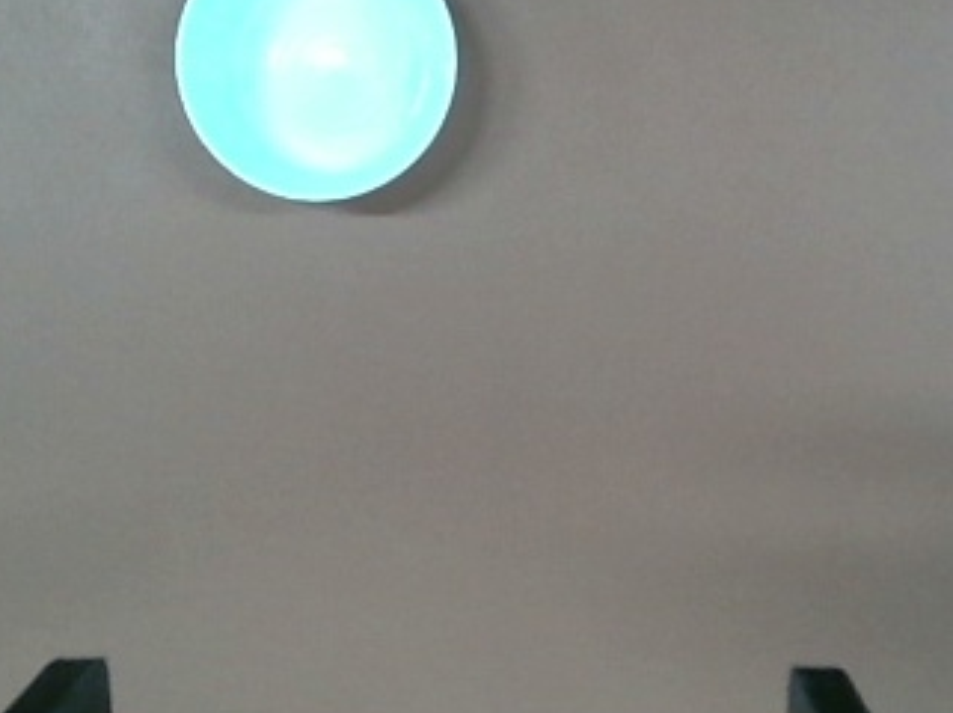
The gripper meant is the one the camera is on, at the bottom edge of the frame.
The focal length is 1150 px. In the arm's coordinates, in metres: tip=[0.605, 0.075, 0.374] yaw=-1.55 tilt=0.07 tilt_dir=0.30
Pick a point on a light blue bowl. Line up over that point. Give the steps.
Light blue bowl: at (313, 63)
Where the gripper would land: (521, 364)
Gap right in the image: about -0.092 m
Gap up in the image: about 0.140 m
Image right, in the arm's axes = (cos(yaw), sin(yaw)) = (cos(-1.55), sin(-1.55)) = (0.021, -1.000)
Image up, in the arm's axes = (-sin(yaw), cos(yaw)) = (1.000, 0.021)
Move = gap right * image right + gap up * image up = -0.092 * (0.021, -1.000) + 0.140 * (1.000, 0.021) = (0.138, 0.095) m
Goal = tip + move = (0.605, 0.075) + (0.138, 0.095) = (0.743, 0.170) m
Length of the move = sqrt(0.138^2 + 0.095^2) = 0.168 m
Lined up already (within 0.02 m)? 0.168 >= 0.02, so no
